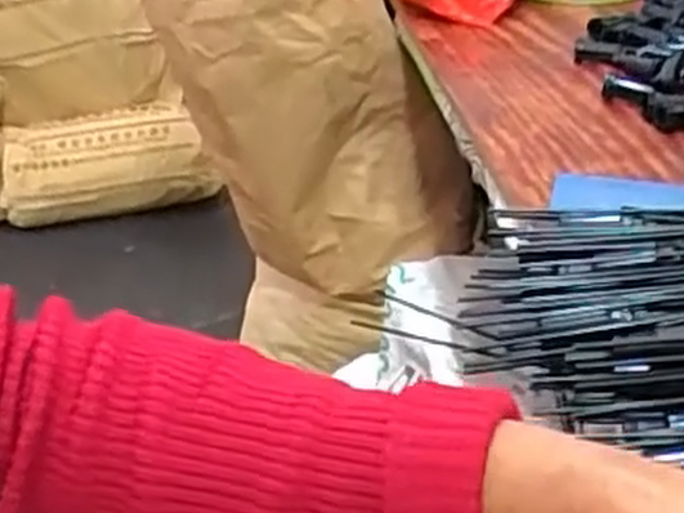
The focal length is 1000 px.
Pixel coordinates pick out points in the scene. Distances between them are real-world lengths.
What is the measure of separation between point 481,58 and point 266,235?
0.431 meters

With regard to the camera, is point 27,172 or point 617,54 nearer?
point 617,54

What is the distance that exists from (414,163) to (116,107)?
1433 millimetres

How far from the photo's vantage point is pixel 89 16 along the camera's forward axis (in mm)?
2392

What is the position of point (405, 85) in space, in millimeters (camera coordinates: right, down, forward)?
(82, -221, 1279)

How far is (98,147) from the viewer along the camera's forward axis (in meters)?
2.516

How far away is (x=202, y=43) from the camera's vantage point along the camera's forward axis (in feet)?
3.931

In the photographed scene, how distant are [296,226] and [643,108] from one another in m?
0.590

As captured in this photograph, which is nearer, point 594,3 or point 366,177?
point 594,3

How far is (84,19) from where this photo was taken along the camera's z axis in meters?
2.397

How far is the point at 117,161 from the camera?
2511mm

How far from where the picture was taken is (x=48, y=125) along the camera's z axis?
2546 millimetres

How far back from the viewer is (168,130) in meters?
2.515

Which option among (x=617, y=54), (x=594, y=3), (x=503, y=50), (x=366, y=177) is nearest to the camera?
(x=617, y=54)

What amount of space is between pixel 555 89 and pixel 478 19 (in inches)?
8.32

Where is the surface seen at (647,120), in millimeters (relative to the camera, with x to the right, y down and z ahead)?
(266, -118, 845)

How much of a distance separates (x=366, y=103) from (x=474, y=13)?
0.204 m

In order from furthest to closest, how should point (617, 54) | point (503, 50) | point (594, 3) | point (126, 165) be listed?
point (126, 165) → point (594, 3) → point (503, 50) → point (617, 54)

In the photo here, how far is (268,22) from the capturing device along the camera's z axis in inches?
46.08

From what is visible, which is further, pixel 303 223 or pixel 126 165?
pixel 126 165

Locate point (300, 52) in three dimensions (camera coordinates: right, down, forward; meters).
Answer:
(-0.049, -0.249, 1.214)

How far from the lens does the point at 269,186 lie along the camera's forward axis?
131.7 centimetres

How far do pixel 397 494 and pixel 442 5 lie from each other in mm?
939
